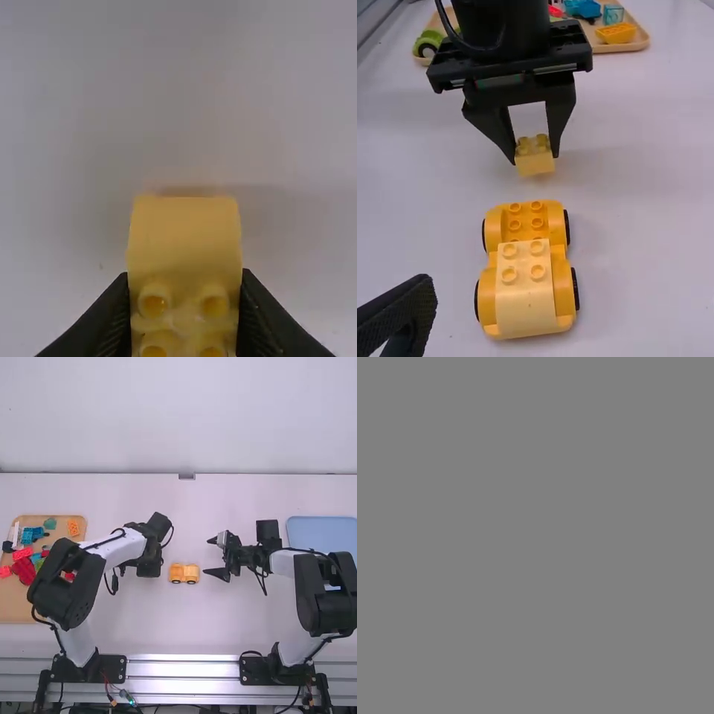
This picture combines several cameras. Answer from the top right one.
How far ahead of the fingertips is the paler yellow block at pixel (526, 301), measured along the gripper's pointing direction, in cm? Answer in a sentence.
To be level with the paler yellow block at pixel (526, 301), the gripper must still advance 4.5 centimetres.
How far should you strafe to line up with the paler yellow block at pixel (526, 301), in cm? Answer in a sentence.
Taken left-right from the claw, the paler yellow block at pixel (526, 301) is located 2.6 centimetres to the left.
